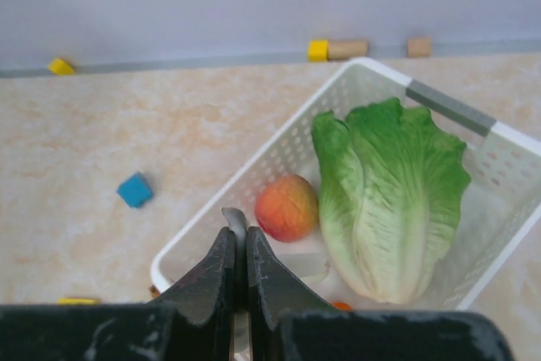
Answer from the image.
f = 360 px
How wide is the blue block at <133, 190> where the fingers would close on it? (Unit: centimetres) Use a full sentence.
The real-world width of the blue block at <133, 190> is close to 3.5cm.
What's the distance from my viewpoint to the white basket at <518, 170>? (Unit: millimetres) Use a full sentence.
The z-distance from the camera to the white basket at <518, 170> is 305mm.
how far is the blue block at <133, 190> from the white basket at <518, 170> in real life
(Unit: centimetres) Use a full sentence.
The straight-line distance between the white basket at <518, 170> and the blue block at <133, 190> is 39.8cm.
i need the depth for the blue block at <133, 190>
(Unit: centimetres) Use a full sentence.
The depth of the blue block at <133, 190> is 44.4cm.
